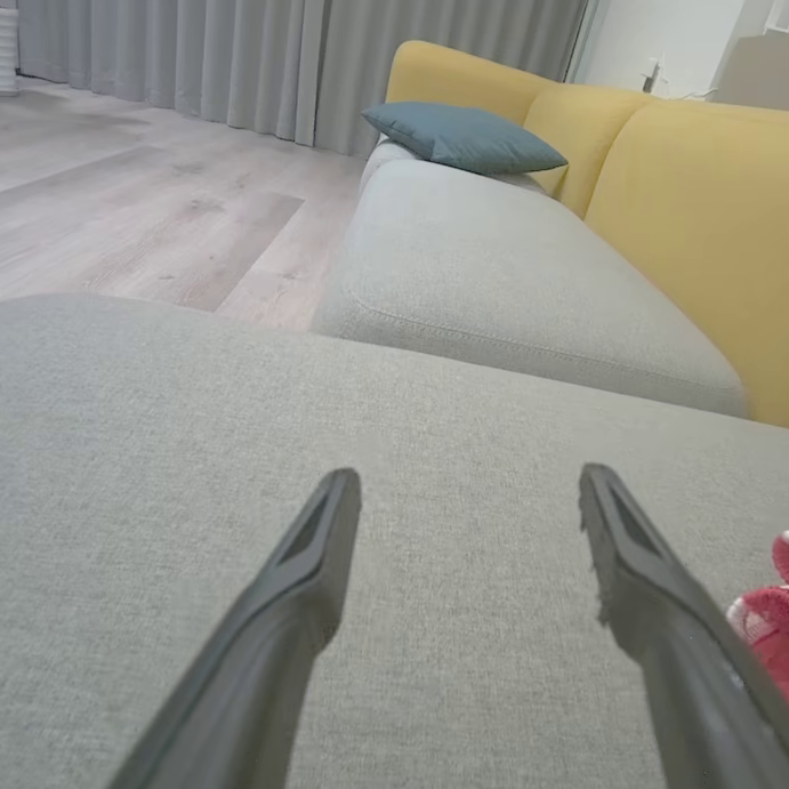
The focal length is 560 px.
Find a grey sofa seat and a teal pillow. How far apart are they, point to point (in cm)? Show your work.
Grey sofa seat: pixel (22, 498), depth ≈ 23.1 cm
Teal pillow: pixel (463, 138), depth ≈ 155.5 cm
Difference across the image ≈ 88.1 cm
Depth difference = 155.5 − 23.1 = 132.4 cm
Distance = √(difference across the image² + depth difference²) = √(88.1² + 132.4²) = 159.0 cm
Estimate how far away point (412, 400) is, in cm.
37.6
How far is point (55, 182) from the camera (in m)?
1.658
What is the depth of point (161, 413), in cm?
29.9
